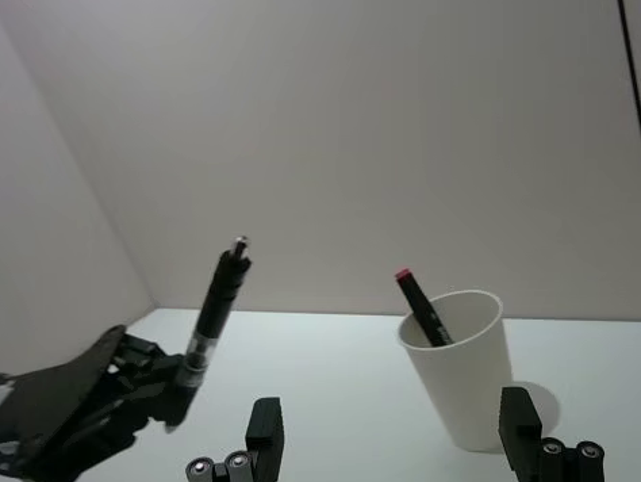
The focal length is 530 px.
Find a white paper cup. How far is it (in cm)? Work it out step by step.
Position in the image: (464, 374)
Endpoints: (446, 294), (468, 450)
Size in pixels = sqrt((468 - 446)^2 + (450 - 294)^2) = 158 px
Physical size: about 13.1 cm
Depth = focal length * physical size / size in pixels = 530 * 13.1 / 158 = 43.9 cm
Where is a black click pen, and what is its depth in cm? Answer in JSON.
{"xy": [233, 266], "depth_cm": 20.2}
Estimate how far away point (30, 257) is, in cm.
86.4
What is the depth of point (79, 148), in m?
0.92
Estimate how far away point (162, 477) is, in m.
0.59
